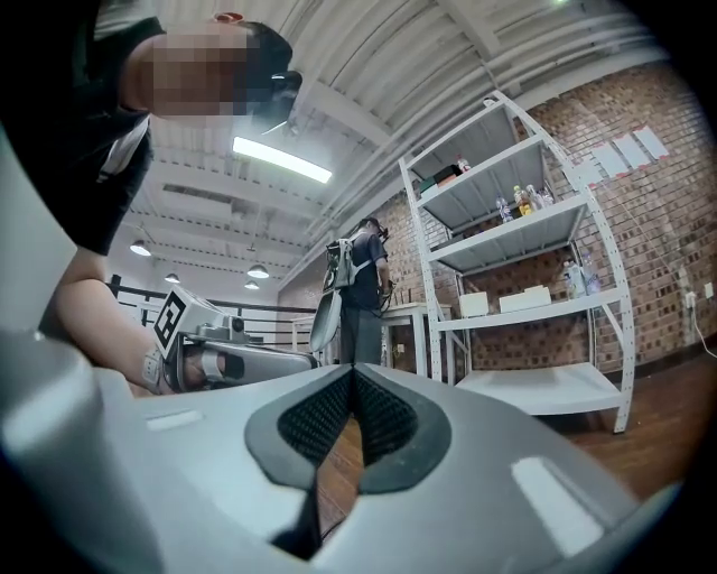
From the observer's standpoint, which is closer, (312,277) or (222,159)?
(222,159)

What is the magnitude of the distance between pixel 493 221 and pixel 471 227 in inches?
7.76

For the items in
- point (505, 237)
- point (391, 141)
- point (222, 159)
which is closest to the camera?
point (505, 237)

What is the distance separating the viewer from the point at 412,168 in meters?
1.186

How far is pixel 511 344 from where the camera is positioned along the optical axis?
0.904m

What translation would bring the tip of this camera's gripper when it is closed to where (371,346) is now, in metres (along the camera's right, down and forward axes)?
(0.088, 0.346, 0.933)

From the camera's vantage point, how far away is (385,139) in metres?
1.449

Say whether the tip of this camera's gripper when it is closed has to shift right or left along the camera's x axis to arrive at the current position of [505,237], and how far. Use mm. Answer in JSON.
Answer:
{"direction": "right", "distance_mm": 795}

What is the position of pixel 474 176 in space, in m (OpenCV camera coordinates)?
(0.658, -0.615, 0.748)

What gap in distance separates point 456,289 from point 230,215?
354.3 centimetres

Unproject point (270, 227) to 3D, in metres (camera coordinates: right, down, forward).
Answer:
(-1.885, -1.236, 3.260)

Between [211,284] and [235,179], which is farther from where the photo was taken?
[211,284]

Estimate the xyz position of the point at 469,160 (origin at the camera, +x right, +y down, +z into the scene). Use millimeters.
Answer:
(889, -991, 1019)

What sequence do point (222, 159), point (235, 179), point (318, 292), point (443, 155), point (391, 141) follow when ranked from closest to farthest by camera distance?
1. point (443, 155)
2. point (391, 141)
3. point (222, 159)
4. point (235, 179)
5. point (318, 292)

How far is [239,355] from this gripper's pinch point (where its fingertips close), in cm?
9.7

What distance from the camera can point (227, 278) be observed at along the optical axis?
15.092 ft

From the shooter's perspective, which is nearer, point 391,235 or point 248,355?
point 248,355

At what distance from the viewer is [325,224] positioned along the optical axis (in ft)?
9.439

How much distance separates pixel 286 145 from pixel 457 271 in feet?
7.958

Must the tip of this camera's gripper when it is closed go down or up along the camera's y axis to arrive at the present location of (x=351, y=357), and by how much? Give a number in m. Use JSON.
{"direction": "down", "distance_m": 0.442}

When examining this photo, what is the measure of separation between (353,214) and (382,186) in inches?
28.81

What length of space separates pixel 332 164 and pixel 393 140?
976 mm

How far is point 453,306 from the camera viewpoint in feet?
4.371

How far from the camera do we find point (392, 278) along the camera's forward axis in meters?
1.893

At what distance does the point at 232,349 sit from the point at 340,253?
1.015 metres

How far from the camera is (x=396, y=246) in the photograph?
1.922 m

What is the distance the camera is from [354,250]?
112.2cm
